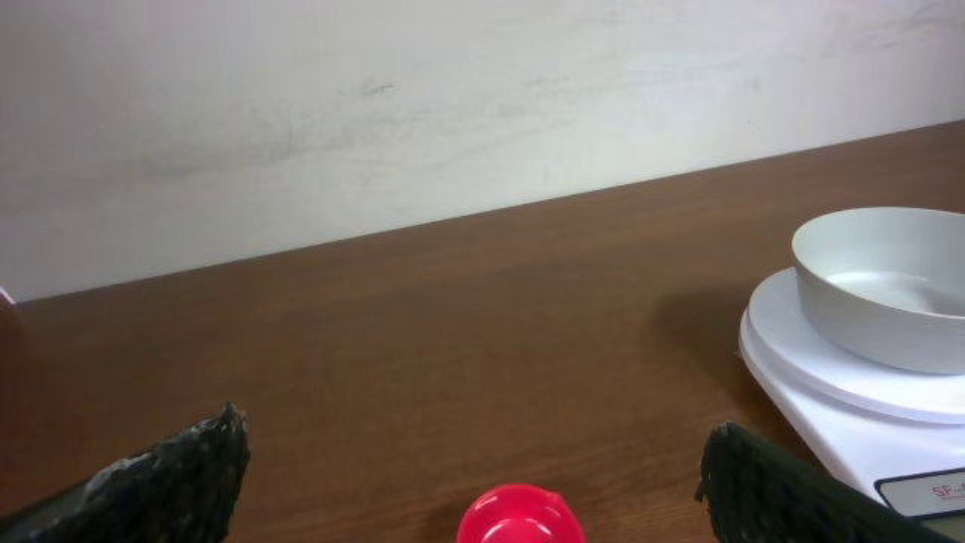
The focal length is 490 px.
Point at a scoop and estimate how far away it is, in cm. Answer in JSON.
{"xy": [520, 513], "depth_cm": 24.3}
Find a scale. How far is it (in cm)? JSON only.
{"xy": [876, 415], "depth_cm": 25.3}
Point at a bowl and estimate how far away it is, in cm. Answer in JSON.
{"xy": [879, 255], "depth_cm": 31.6}
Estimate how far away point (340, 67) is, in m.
0.527
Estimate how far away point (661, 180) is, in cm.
62.9
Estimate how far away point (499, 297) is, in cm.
45.0
